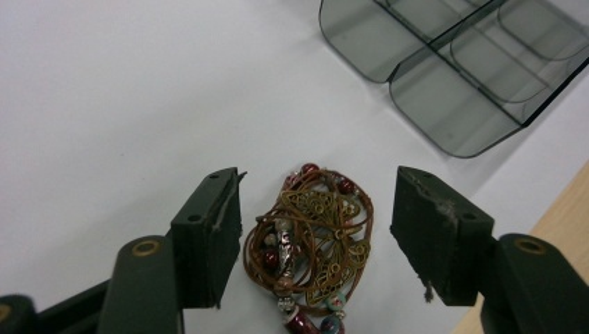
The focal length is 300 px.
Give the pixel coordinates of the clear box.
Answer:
(460, 63)

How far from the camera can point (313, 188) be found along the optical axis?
0.149 m

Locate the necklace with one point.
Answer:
(313, 253)

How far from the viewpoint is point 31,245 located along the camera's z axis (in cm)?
12.7

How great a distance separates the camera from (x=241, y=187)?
0.489 feet

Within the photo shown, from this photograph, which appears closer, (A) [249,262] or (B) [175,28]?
(A) [249,262]

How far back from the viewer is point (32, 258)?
125mm

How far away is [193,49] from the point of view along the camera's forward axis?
17.8 centimetres

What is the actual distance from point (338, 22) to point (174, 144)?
0.129 m

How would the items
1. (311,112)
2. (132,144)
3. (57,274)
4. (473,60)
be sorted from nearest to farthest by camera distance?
(57,274)
(132,144)
(311,112)
(473,60)

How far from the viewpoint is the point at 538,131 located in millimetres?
189

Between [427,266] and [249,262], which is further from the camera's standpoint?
[249,262]

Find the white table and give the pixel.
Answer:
[118, 105]

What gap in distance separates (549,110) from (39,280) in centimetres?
29.5

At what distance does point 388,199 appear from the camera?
0.514 ft

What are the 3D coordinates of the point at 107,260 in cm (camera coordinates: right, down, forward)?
(-8.0, 4.0, 12.9)

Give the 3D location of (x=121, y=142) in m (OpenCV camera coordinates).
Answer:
(-0.087, -0.012, 0.150)

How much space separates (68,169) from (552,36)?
1.043ft

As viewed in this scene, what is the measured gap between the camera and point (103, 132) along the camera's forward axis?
0.151m

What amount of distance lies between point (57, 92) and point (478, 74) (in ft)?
0.825
